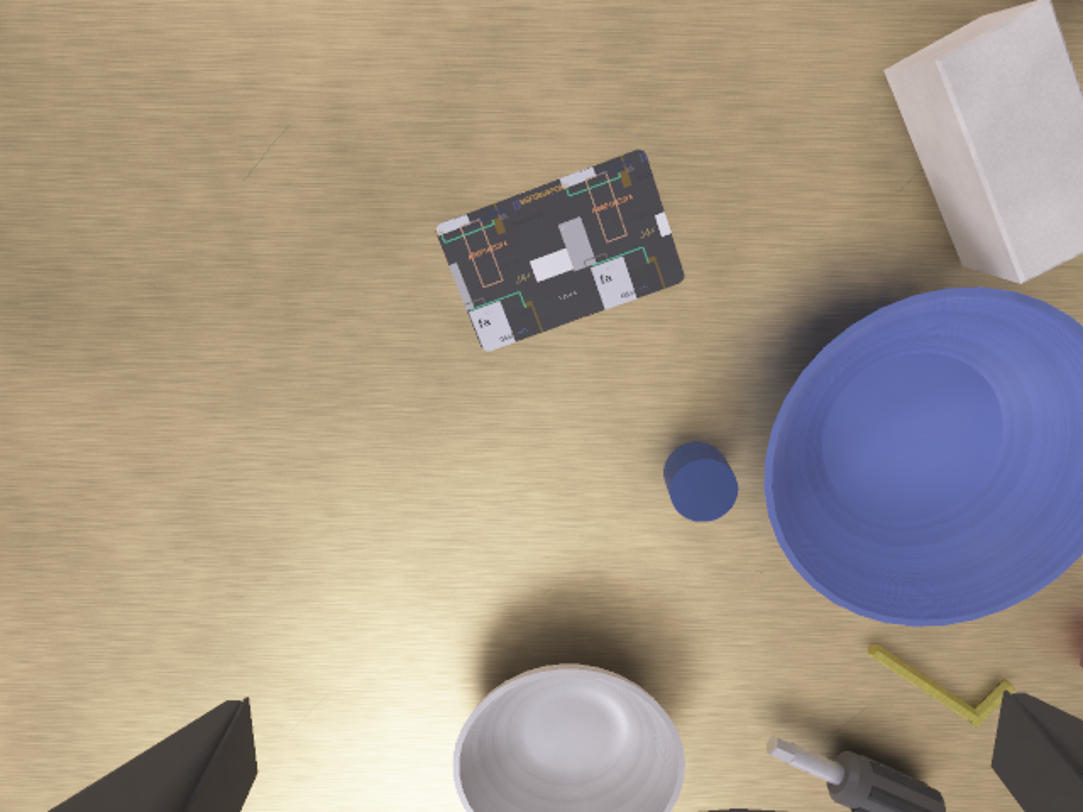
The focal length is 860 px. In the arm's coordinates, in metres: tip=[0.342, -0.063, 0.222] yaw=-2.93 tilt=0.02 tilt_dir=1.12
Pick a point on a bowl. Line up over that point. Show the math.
Bowl: at (934, 459)
Spot straight below the gripper: (570, 314)
Offset right in the picture ≈ 0.152 m
Offset up in the picture ≈ -0.061 m
Picture right, in the arm's axes = (cos(yaw), sin(yaw)) = (cos(-2.93), sin(-2.93)) = (-0.978, -0.210)
Picture up, in the arm's axes = (-sin(yaw), cos(yaw)) = (0.210, -0.978)
Move = offset right × picture right + offset up × picture up = 0.152 × (-0.978, -0.210) + (-0.061) × (0.210, -0.978) = (-0.161, 0.028) m
Goal = tip + move = (0.342, -0.063) + (-0.161, 0.028) = (0.181, -0.035) m
Length of the move = √((-0.161)² + 0.028²) = 0.163 m
Lined up to begin with (within 0.02 m)? 0.163 ≥ 0.02, so no
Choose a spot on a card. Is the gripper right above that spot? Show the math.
Card: at (562, 251)
Spot straight below the gripper: (570, 314)
Offset right in the picture ≈ -0.003 m
Offset up in the picture ≈ 0.025 m
Picture right, in the arm's axes = (cos(yaw), sin(yaw)) = (cos(-2.93), sin(-2.93)) = (-0.978, -0.210)
Picture up, in the arm's axes = (-sin(yaw), cos(yaw)) = (0.210, -0.978)
Move = offset right × picture right + offset up × picture up = -0.003 × (-0.978, -0.210) + 0.025 × (0.210, -0.978) = (0.008, -0.024) m
Goal = tip + move = (0.342, -0.063) + (0.008, -0.024) = (0.350, -0.087) m
Length of the move = √(0.008² + (-0.024)²) = 0.025 m
Lined up (within 0.02 m)? 0.025 ≥ 0.02, so no
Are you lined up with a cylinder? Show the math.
Cylinder: at (699, 482)
Spot straight below the gripper: (570, 314)
Offset right in the picture ≈ 0.052 m
Offset up in the picture ≈ -0.064 m
Picture right, in the arm's axes = (cos(yaw), sin(yaw)) = (cos(-2.93), sin(-2.93)) = (-0.978, -0.210)
Picture up, in the arm's axes = (-sin(yaw), cos(yaw)) = (0.210, -0.978)
Move = offset right × picture right + offset up × picture up = 0.052 × (-0.978, -0.210) + (-0.064) × (0.210, -0.978) = (-0.064, 0.052) m
Goal = tip + move = (0.342, -0.063) + (-0.064, 0.052) = (0.278, -0.011) m
Length of the move = √((-0.064)² + 0.052²) = 0.082 m
Lined up (within 0.02 m)? 0.082 ≥ 0.02, so no
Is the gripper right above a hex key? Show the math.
Hex key: at (941, 692)
Spot straight below the gripper: (570, 314)
Offset right in the picture ≈ 0.168 m
Offset up in the picture ≈ -0.173 m
Picture right, in the arm's axes = (cos(yaw), sin(yaw)) = (cos(-2.93), sin(-2.93)) = (-0.978, -0.210)
Picture up, in the arm's axes = (-sin(yaw), cos(yaw)) = (0.210, -0.978)
Move = offset right × picture right + offset up × picture up = 0.168 × (-0.978, -0.210) + (-0.173) × (0.210, -0.978) = (-0.201, 0.134) m
Goal = tip + move = (0.342, -0.063) + (-0.201, 0.134) = (0.141, 0.071) m
Length of the move = √((-0.201)² + 0.134²) = 0.242 m
Lined up (within 0.02 m)? 0.242 ≥ 0.02, so no
